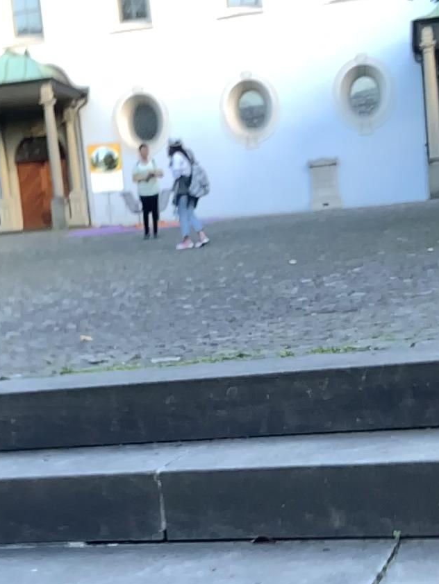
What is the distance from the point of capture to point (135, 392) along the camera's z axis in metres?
2.56

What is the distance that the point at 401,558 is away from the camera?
75.1 inches

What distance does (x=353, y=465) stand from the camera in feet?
6.82

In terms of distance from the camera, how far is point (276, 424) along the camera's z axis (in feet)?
7.83

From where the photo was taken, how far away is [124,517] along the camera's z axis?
2.21 metres
